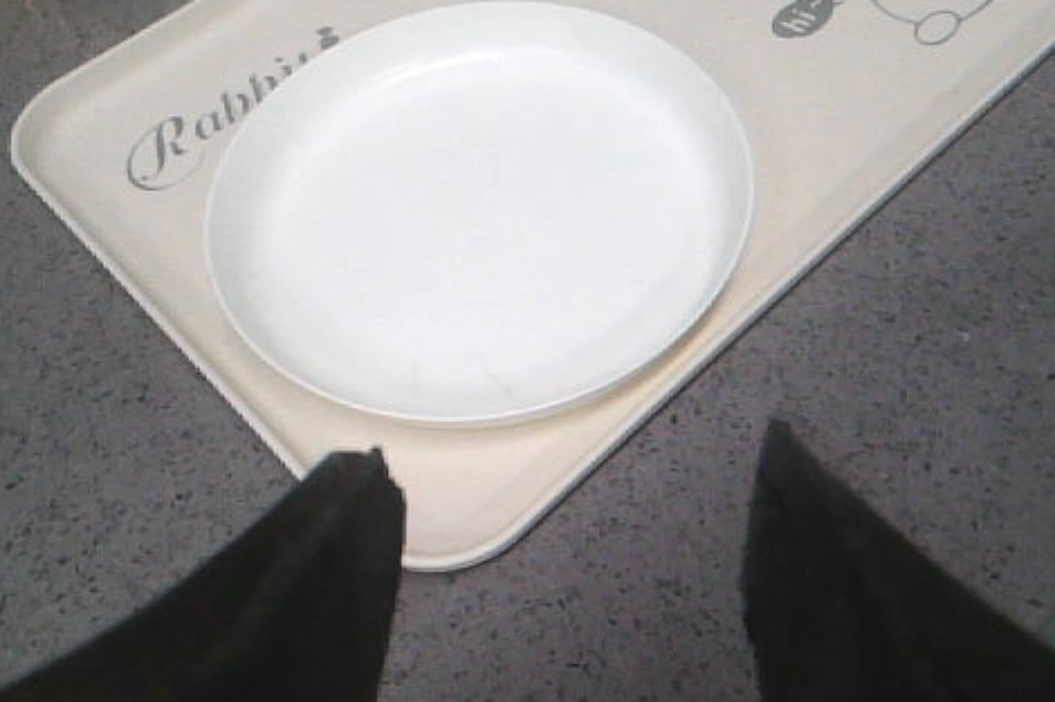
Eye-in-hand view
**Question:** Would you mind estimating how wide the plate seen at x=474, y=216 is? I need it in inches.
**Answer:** 7

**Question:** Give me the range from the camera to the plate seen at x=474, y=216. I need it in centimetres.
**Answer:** 38

